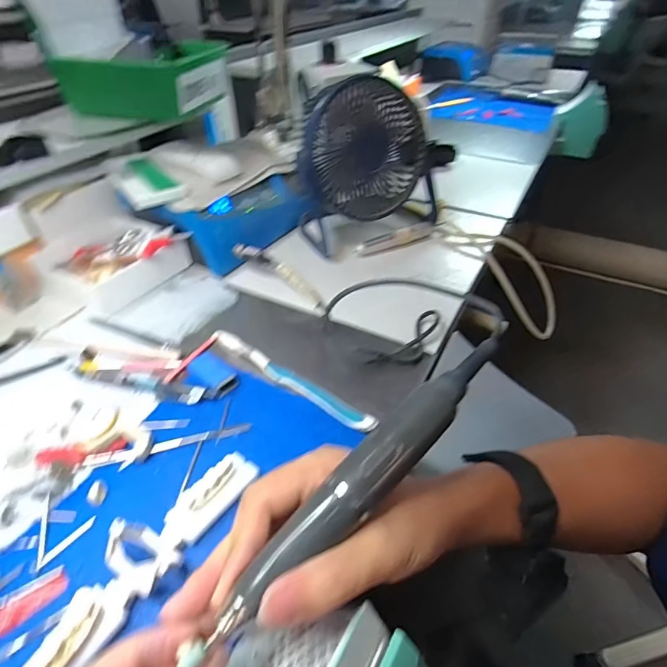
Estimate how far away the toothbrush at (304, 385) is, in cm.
37.9
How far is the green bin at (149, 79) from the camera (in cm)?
56.0
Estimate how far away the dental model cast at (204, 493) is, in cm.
29.4
